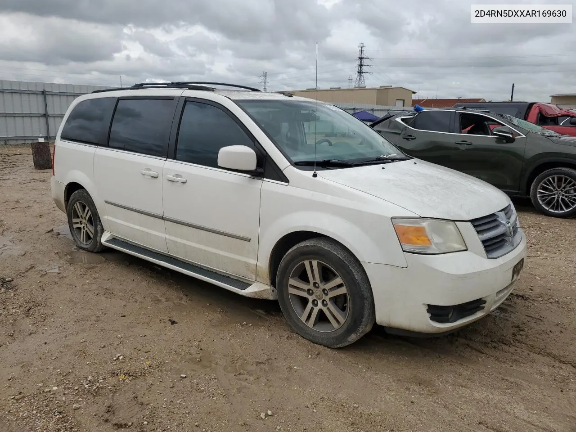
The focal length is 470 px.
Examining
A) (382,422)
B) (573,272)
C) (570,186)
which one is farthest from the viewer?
(570,186)

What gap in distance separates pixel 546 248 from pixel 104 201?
206 inches

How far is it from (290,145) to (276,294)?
3.78 ft

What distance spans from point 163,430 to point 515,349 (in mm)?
2449

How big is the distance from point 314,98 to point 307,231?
1.65 meters

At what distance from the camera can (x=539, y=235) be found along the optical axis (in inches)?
253

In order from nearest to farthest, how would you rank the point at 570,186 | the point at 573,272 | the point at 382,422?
the point at 382,422
the point at 573,272
the point at 570,186

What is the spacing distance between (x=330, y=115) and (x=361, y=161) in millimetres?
815

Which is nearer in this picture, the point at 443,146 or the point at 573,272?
the point at 573,272

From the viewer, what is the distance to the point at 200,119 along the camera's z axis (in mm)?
3988

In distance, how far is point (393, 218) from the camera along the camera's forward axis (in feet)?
9.44

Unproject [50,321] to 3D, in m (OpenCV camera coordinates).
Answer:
(-1.90, 0.84, 3.73)

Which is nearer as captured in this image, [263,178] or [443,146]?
[263,178]

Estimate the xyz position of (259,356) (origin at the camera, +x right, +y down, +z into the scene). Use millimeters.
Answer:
(-197, 967, 3225)

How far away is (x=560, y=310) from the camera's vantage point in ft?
13.1

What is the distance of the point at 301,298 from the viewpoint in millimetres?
3430

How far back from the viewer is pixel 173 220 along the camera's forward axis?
160 inches

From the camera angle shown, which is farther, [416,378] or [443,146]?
[443,146]

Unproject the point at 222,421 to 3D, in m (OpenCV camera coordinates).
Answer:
(-0.36, 1.12, 2.55)

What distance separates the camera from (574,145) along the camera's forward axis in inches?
289

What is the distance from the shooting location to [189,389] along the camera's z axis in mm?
2830

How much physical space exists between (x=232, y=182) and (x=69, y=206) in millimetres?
2755

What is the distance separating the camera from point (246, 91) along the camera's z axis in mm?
4367
